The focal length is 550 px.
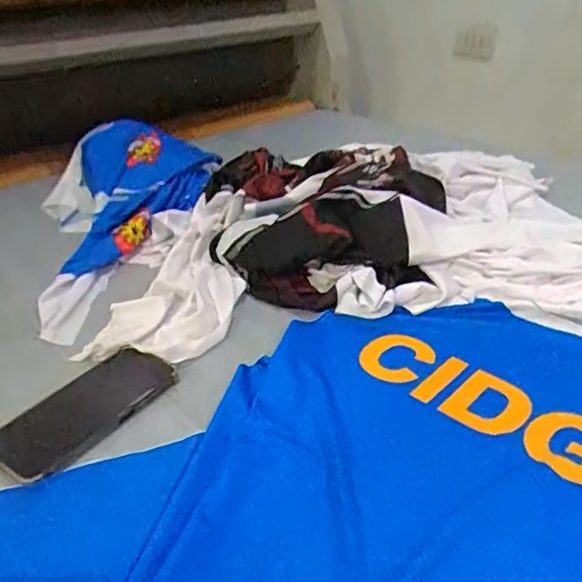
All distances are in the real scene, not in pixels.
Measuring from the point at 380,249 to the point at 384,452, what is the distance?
29.8 centimetres

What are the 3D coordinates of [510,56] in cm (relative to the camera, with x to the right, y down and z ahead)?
(58.6, -62.4, 146.4)

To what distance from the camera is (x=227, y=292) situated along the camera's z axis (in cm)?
66.2

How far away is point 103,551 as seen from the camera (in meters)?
0.397

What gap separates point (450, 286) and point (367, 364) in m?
0.188

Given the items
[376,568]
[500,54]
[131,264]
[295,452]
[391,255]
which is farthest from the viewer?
[500,54]

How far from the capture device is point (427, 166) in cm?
87.7

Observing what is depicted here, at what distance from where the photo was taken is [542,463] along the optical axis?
1.479ft

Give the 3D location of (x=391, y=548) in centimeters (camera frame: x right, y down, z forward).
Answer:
(7.2, 18.3, 39.1)

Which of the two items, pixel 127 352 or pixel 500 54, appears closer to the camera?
pixel 127 352

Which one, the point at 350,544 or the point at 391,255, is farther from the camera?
the point at 391,255

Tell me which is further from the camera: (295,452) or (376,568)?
(295,452)

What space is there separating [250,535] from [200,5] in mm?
1440

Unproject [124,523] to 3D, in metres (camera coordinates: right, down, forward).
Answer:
(-0.126, 0.176, 0.415)

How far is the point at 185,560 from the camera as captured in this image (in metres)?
0.396

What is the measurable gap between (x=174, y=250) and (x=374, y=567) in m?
0.511

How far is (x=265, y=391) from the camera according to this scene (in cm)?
52.8

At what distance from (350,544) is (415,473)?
80mm

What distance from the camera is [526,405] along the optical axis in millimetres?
512

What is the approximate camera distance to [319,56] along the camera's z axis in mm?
1420

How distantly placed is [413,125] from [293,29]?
46.2 centimetres

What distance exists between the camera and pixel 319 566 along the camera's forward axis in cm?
38.7

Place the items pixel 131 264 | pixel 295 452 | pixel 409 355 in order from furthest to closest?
pixel 131 264
pixel 409 355
pixel 295 452
